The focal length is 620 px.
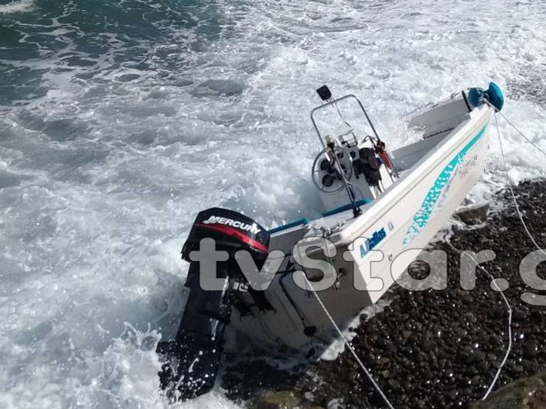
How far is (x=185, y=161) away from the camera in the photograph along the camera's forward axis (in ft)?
27.3

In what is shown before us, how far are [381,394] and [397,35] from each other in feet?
28.9

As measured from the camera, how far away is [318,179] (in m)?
6.80

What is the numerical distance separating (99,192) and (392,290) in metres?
3.89

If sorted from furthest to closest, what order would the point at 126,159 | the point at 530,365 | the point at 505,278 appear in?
the point at 126,159, the point at 505,278, the point at 530,365

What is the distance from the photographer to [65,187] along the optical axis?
795 centimetres

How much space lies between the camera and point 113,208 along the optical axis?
24.5 feet

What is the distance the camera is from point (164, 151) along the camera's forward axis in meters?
8.63

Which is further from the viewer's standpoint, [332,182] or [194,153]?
[194,153]

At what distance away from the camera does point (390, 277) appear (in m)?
5.50

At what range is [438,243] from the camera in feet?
20.9

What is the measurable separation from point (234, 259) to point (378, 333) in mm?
1445

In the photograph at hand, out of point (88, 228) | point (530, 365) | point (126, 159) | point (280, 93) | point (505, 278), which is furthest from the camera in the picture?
point (280, 93)

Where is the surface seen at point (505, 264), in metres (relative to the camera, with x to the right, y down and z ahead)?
(2.30, 0.59, 6.05)

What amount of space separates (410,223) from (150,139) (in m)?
4.61

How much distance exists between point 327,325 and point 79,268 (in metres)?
2.73

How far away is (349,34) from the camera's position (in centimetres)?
1252

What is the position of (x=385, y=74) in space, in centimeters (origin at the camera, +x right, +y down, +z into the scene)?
(193, -223, 1032)

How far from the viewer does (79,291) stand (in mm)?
6289

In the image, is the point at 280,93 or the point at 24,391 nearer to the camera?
the point at 24,391

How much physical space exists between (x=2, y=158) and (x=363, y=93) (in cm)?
538

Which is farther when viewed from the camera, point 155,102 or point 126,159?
point 155,102

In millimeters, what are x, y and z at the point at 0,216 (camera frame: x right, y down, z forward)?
(-3163, 124, 7485)
